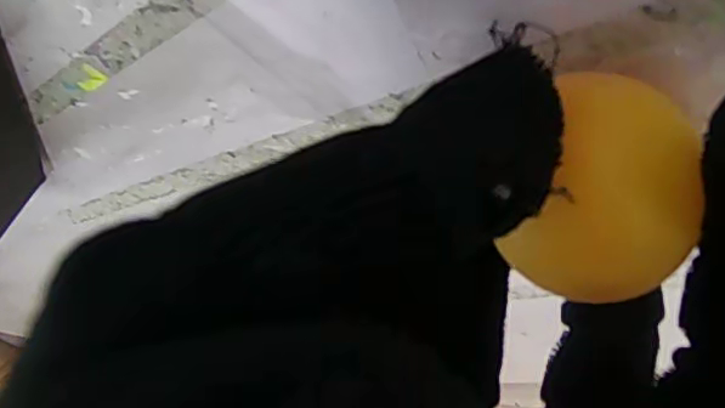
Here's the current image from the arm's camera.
**Okay, how far behind pixel [618, 117] does pixel [300, 72] sit?**
5.0 cm

**Estimate depth: pixel [4, 259].**
39.3 cm

**Please determine whether pixel [264, 30] is closer to the camera than pixel [236, 149].**
yes

**what is distance of pixel [446, 17] to the camera**
11.8 cm

**depth of pixel [663, 63]**
10.8 cm

**What's the straight distance from pixel [300, 72] over to pixel [663, 63]?**
7.8 cm

